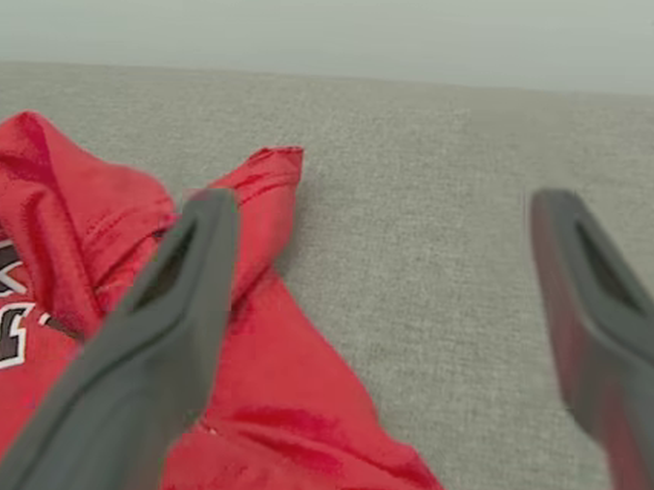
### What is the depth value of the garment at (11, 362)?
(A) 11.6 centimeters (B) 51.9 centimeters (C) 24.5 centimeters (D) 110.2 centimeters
(C)

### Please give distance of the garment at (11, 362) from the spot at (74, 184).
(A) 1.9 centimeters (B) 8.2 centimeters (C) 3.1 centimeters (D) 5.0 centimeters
(B)

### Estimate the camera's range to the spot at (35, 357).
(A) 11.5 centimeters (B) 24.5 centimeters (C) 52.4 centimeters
(B)

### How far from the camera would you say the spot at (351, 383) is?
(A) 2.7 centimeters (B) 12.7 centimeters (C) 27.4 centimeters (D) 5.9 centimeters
(C)

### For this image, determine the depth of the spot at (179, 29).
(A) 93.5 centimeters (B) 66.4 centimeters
(B)

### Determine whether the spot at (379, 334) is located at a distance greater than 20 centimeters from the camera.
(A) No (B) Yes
(B)

